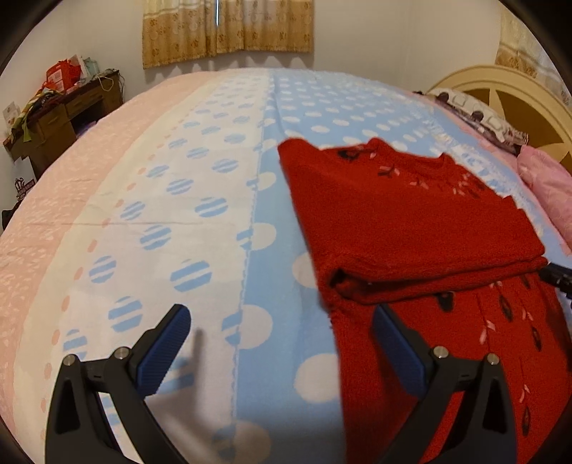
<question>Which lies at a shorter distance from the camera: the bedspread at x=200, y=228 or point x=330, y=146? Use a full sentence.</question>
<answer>The bedspread at x=200, y=228 and point x=330, y=146 differ in depth, and the closer of them is the bedspread at x=200, y=228.</answer>
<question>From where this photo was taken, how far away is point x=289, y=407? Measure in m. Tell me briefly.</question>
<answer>Point x=289, y=407 is at a depth of 0.093 meters.</answer>
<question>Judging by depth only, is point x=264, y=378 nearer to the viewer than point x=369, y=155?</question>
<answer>yes</answer>
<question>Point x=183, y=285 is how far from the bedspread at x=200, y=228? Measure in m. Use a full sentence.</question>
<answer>The distance separating the bedspread at x=200, y=228 and point x=183, y=285 is roughly 0.054 meters.</answer>
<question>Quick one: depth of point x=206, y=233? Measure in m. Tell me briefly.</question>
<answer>Along the camera's viewing axis, point x=206, y=233 is 0.172 meters out.</answer>
